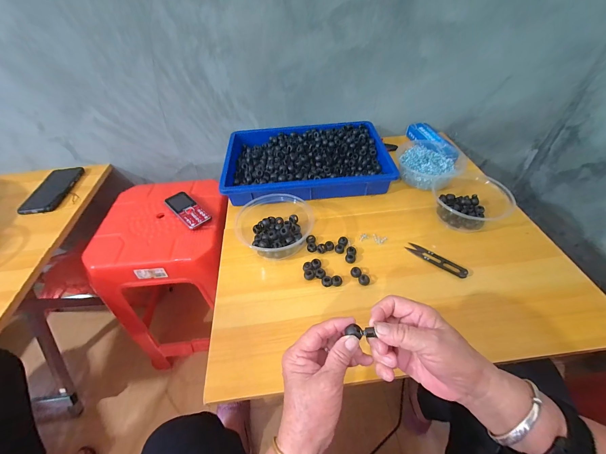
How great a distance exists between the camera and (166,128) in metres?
0.675

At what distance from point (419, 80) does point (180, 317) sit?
3.525 ft

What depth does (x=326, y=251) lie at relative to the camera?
18.97 inches

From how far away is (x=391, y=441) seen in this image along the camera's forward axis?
2.213 feet

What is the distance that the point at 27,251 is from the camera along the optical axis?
0.508m

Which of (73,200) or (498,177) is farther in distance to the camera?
(498,177)

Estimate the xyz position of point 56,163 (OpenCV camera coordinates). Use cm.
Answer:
(-66.9, -17.4, 71.6)

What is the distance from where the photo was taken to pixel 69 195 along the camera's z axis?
0.631 meters

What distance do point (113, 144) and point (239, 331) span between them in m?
0.622

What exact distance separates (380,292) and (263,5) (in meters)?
0.583

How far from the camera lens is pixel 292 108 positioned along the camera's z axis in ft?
2.187

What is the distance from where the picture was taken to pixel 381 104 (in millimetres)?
691

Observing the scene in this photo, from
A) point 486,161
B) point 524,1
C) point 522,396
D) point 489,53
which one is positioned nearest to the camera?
point 522,396

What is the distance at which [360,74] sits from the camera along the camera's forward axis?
634 mm

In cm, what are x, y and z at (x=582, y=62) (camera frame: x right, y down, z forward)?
(67.7, -39.9, 63.8)

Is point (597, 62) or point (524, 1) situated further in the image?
point (597, 62)

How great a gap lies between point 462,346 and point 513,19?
0.719 metres

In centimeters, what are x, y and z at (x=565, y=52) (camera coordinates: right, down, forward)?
(61.1, -40.7, 61.5)

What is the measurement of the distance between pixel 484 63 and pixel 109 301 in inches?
41.01

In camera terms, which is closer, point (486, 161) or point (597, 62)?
point (597, 62)

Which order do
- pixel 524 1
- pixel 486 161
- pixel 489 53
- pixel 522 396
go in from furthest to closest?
1. pixel 486 161
2. pixel 489 53
3. pixel 524 1
4. pixel 522 396

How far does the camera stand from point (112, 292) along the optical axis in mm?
581

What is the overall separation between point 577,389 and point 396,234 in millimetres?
455
